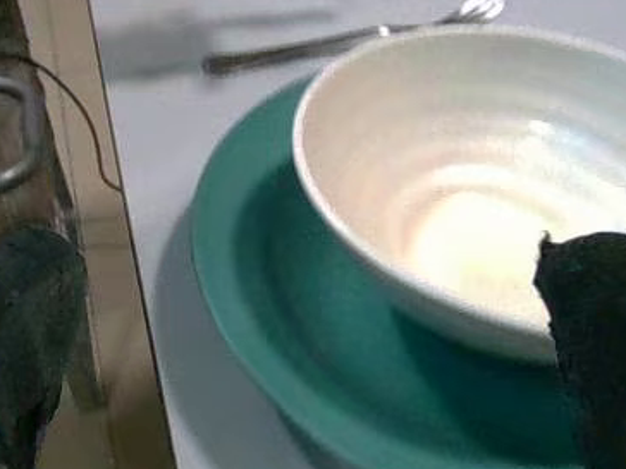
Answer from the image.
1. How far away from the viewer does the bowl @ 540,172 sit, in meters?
0.283 meters
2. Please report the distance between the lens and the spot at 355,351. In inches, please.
9.6 inches
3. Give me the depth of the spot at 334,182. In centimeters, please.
25.2 centimeters
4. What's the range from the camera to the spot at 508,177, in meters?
0.286 meters
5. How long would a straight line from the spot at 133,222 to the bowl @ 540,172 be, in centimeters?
16.7 centimeters
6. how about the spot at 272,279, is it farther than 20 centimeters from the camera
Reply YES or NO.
YES
